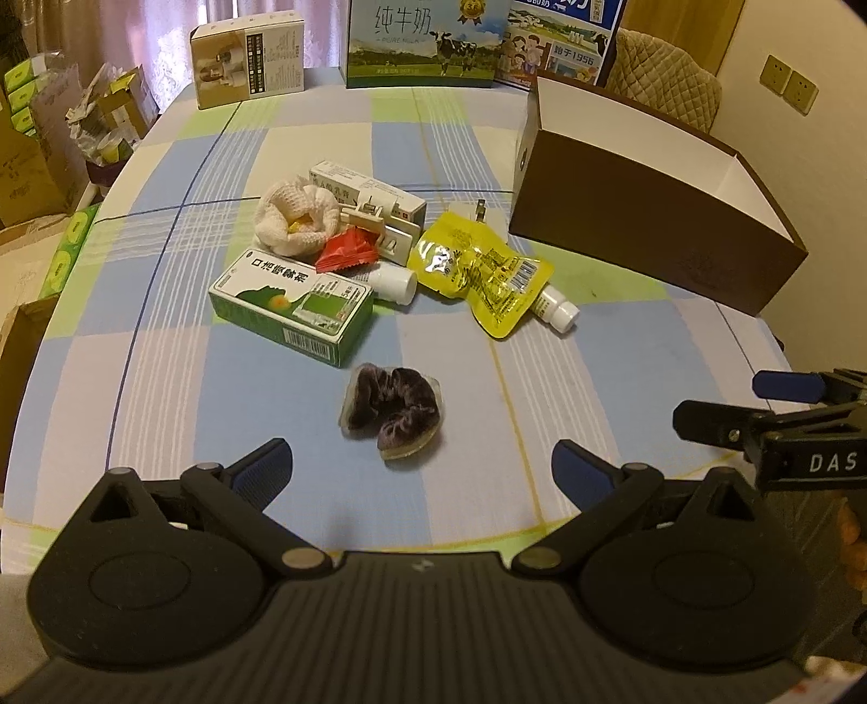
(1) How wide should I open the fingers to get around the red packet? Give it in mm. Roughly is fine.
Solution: approximately 41mm
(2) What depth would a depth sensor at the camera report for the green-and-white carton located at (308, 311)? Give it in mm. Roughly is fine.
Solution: approximately 269mm
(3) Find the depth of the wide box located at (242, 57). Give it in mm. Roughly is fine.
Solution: approximately 462mm
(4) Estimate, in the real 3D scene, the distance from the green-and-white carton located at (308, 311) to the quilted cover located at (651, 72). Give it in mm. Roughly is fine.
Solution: approximately 933mm
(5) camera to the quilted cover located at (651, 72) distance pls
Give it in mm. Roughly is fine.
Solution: approximately 655mm
